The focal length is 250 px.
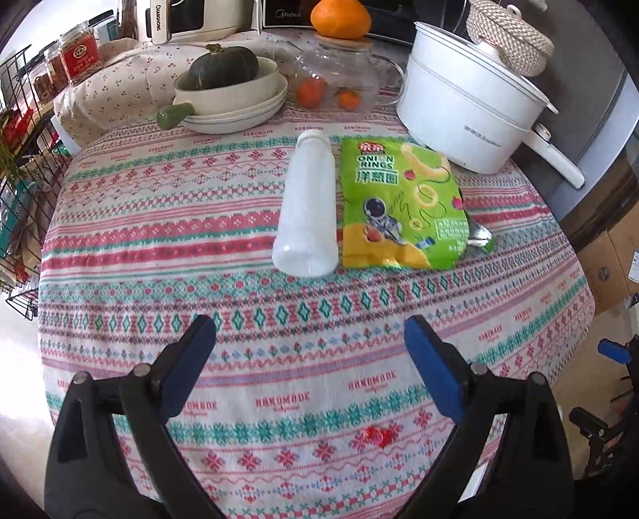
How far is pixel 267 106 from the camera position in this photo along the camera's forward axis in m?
0.275

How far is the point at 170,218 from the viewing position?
0.733 ft

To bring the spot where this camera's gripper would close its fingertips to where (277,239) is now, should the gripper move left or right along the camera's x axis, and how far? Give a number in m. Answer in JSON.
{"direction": "left", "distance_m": 0.024}

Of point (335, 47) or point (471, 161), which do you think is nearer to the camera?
point (335, 47)

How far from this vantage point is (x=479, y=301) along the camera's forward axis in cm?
21.3

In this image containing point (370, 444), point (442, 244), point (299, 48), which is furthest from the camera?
point (299, 48)

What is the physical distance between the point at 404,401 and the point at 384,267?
123mm

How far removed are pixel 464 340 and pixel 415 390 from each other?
72mm

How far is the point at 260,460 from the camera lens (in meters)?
0.137

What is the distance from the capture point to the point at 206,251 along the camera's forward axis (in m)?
0.212

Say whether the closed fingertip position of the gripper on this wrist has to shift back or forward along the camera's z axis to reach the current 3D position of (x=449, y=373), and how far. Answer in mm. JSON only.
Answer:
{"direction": "back", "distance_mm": 62}

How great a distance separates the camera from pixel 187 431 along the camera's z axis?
139 millimetres

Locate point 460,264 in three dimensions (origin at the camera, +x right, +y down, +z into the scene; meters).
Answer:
(0.162, 0.012, 0.229)

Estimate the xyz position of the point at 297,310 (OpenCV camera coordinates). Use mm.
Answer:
(-10, 47, 197)

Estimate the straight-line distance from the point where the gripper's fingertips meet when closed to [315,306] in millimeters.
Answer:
71

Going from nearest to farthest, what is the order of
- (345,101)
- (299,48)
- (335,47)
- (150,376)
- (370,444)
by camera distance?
(150,376), (370,444), (335,47), (299,48), (345,101)

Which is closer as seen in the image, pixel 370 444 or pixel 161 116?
pixel 370 444

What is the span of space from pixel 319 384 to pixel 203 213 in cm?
19.1

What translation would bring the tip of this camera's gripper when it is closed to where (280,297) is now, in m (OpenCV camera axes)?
(-0.024, 0.001, 0.070)

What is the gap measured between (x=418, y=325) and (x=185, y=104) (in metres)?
0.318

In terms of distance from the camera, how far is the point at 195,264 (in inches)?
8.11

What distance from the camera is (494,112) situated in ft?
0.629

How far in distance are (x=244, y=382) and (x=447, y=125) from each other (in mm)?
359

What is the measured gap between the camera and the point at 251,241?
221 mm

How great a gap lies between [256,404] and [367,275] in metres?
0.144

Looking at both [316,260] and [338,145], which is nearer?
[316,260]

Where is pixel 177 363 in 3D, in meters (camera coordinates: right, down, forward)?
(-0.049, 0.040, 0.075)
